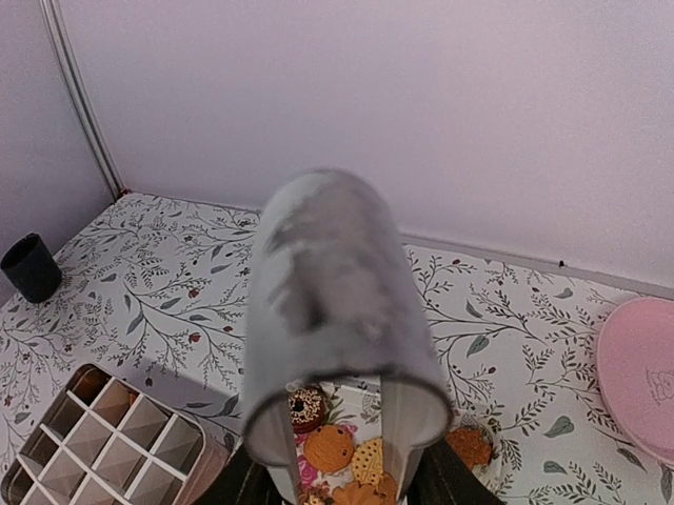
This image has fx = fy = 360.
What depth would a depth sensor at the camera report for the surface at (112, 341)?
382 millimeters.

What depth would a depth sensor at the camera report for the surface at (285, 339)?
63 millimeters.

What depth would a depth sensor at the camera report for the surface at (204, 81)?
460 millimeters.

